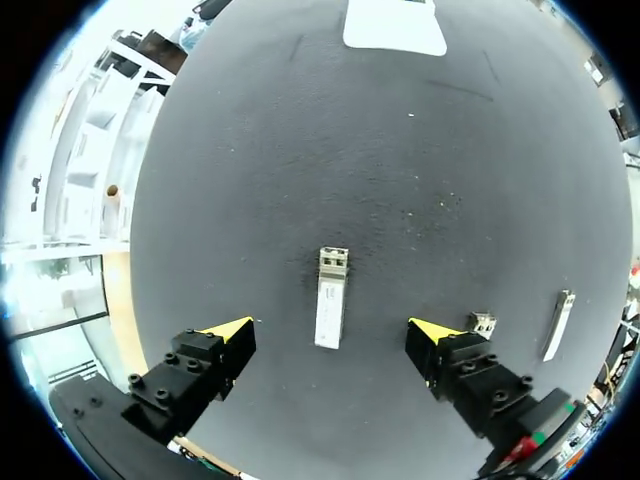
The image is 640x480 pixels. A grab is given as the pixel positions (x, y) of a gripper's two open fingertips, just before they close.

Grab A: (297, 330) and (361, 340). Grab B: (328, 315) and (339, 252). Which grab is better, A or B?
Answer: A

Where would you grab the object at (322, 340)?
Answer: [[300, 294], [366, 303]]

